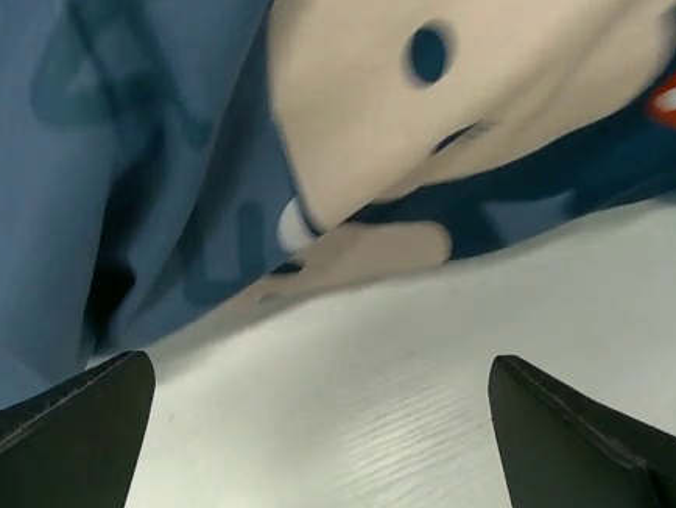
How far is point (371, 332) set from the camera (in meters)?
0.321

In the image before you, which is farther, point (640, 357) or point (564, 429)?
point (640, 357)

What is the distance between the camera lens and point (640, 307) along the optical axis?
12.80 inches

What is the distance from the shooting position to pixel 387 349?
32.0 centimetres

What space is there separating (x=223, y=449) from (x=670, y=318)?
246 millimetres

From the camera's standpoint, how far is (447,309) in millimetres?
323

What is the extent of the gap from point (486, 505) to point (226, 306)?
171 mm

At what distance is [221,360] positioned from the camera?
317 millimetres

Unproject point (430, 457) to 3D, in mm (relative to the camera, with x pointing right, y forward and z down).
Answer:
(49, 316, 105)

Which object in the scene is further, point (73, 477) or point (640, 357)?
point (640, 357)

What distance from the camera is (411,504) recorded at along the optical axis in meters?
0.314

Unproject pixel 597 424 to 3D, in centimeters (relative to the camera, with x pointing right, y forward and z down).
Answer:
(4.1, 9.6, 2.7)

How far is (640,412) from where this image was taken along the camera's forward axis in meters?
0.321

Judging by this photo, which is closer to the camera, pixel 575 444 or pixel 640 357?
pixel 575 444

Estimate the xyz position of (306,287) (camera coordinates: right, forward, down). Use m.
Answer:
(-0.015, 0.313, 0.016)

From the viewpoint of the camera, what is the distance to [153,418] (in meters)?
0.313

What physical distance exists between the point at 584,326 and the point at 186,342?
0.209 meters

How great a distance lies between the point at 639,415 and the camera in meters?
0.321

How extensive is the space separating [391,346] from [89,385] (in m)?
0.217

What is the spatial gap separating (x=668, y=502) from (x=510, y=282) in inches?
10.32

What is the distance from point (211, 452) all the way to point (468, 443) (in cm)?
13.3
